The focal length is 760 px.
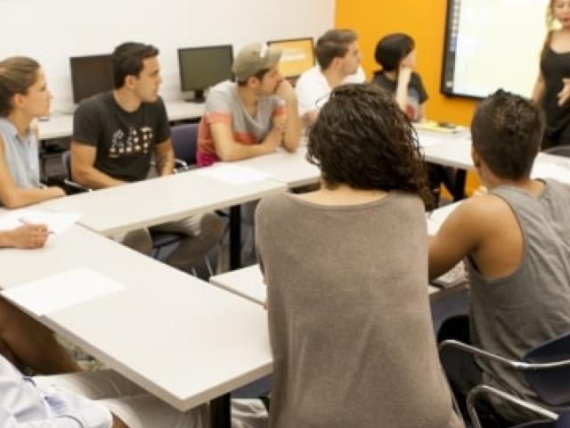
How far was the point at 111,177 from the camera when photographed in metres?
3.53

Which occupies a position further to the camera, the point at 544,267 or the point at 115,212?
the point at 115,212

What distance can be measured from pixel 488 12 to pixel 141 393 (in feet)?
14.6

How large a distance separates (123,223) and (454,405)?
1397 millimetres

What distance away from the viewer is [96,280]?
2.11 m

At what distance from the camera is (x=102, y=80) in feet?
17.2

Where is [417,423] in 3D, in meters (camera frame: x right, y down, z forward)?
(0.26, 0.42, 1.56)

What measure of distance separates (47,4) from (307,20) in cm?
237

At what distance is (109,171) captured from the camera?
356cm

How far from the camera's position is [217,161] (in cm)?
382

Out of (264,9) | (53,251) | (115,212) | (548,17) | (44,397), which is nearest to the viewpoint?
(44,397)

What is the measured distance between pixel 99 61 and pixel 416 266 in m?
4.10

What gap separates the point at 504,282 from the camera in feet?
6.39

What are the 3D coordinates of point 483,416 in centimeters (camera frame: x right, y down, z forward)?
(52, 54, 209)

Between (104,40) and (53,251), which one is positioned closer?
(53,251)

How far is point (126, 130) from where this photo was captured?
11.6ft

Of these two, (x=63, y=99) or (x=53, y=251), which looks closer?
(x=53, y=251)

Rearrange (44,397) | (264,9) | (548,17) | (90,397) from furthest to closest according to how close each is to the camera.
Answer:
(264,9)
(548,17)
(90,397)
(44,397)

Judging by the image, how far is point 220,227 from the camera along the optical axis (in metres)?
3.65

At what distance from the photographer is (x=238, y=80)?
3767mm

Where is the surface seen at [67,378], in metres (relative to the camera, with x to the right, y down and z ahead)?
(-0.56, 0.42, 1.92)

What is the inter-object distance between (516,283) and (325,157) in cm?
63

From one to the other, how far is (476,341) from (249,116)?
2.08m
